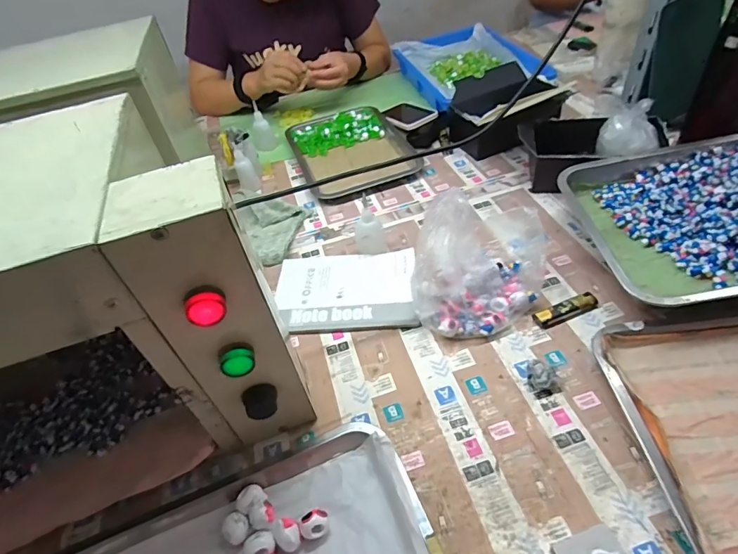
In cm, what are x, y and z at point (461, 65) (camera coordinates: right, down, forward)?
(21.0, -48.0, 99.7)

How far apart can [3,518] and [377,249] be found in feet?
1.665

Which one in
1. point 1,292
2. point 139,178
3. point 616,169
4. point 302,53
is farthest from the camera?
point 302,53

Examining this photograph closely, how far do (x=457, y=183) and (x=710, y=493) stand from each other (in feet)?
1.743

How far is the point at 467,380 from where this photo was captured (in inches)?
19.07

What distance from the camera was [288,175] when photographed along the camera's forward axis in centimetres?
84.0

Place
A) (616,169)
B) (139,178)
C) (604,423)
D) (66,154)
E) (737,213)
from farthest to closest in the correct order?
(616,169), (737,213), (604,423), (66,154), (139,178)

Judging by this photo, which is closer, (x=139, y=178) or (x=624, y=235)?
(x=139, y=178)

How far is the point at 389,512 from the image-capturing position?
0.390 m

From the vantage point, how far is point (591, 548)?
35.0cm

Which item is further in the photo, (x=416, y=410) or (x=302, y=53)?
(x=302, y=53)

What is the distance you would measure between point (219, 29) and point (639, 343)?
1.024 meters

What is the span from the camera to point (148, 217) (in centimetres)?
28.3

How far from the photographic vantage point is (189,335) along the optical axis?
0.340 meters

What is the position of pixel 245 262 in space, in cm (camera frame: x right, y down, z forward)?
(-8.8, -1.0, 31.4)

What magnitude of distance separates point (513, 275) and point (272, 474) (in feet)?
1.187

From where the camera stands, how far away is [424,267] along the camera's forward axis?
533 mm

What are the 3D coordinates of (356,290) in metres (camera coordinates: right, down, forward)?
(-0.017, 0.018, 0.589)

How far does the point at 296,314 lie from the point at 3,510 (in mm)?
348

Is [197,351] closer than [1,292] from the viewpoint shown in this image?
No

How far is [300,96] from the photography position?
1.063 meters

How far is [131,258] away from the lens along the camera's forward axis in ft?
0.926

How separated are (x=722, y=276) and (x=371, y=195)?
490mm
